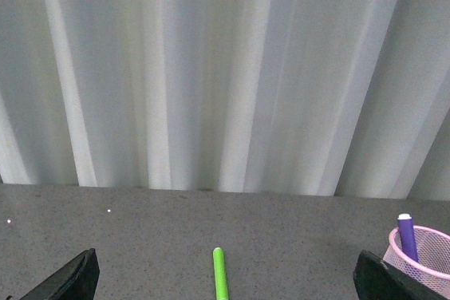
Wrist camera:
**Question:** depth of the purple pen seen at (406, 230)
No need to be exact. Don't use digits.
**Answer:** Three hundred ninety-eight millimetres.

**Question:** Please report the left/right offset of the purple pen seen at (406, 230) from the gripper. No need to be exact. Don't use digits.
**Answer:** Two hundred fifty-nine millimetres right.

